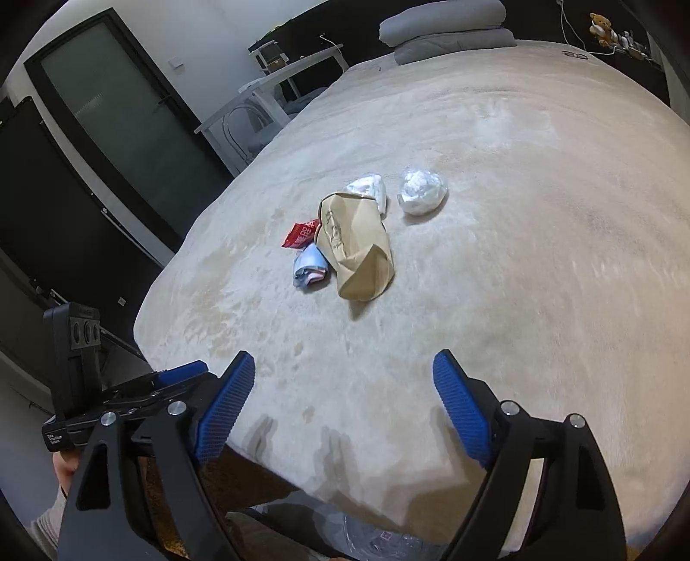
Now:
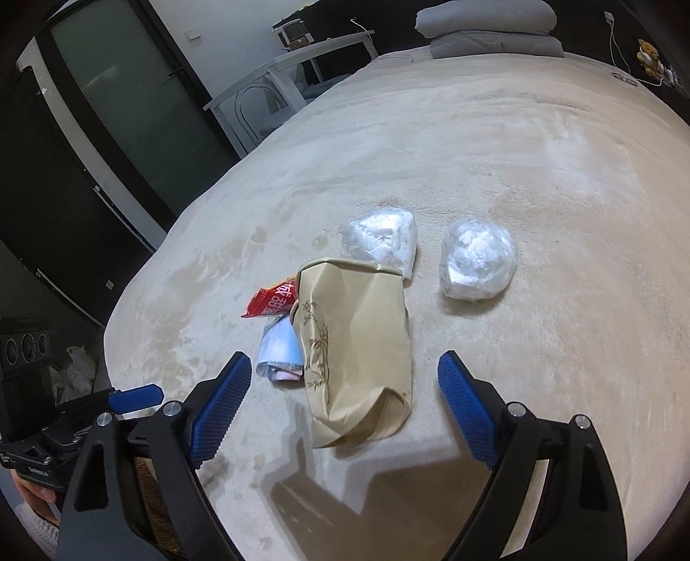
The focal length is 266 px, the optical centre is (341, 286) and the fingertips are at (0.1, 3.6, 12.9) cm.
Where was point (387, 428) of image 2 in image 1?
[382, 284]
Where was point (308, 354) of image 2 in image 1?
[332, 234]
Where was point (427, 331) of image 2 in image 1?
[397, 235]
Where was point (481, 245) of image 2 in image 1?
[416, 178]
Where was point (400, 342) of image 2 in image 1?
[380, 231]
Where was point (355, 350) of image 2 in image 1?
[355, 236]
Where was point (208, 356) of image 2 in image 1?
[249, 297]
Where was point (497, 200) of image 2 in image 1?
[435, 162]
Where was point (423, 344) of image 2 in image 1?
[395, 241]
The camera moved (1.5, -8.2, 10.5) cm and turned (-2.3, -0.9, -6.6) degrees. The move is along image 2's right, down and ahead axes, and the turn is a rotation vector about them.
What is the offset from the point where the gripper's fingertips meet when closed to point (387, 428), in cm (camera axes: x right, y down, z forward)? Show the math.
Match in image 1: (382, 284)
Lens distortion: too large to triangulate
Depth by eye ≈ 12.4 cm
Right of the camera ≈ 2.4 cm
Down from the camera ≈ 7.5 cm
From the fingertips = (right, down, depth) - fingertips = (2.4, 7.5, 12.4) - (0.1, 3.6, 12.9) = (2.3, 3.9, -0.5) cm
If I closed now, would that point be between the fingertips? no
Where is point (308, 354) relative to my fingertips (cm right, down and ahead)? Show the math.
Match in image 1: (332, 234)
Lens distortion: small
With the camera's turn undone = (332, 234) rotated by (2.3, 0.9, 6.6) degrees = (343, 222)
Parallax in y = 222 - 354 = -132 px
Pixels from centre = 222 - 286 = -64 px
Depth = (focal length × move down - pixels from centre × move ahead) / parallax = (266 × (-8.2) - (-64) × 10.5) / (-132) = (-2181.2 - (-672)) / (-132) = -1509.2 / (-132) = 11.4 cm
Right of the camera = (x - centre x) × depth / focal length = (308 - 341) × 11.4 / 266 = -1.4 cm
Down from the camera = (y - centre y) × depth / focal length = (354 - 286) × 11.4 / 266 = 2.9 cm
From the fingertips = (right, down, depth) - fingertips = (-1.4, 2.9, 11.4) - (0.1, 3.6, 12.9) = (-1.5, -0.7, -1.5) cm
If I closed now, would that point be between the fingertips? maybe
